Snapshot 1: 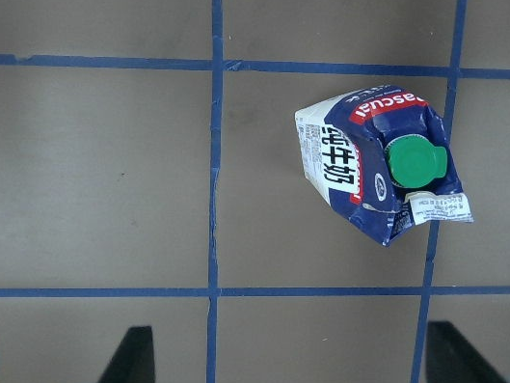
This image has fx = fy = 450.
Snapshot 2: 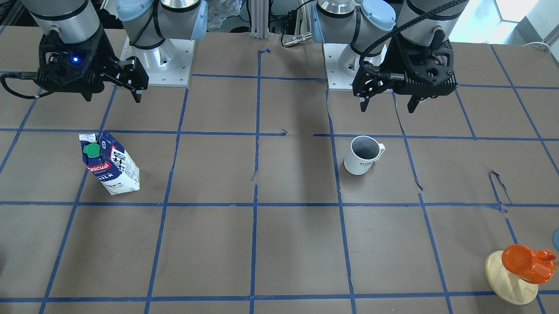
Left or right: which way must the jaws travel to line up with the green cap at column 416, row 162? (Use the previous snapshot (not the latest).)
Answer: Right, no doubt.
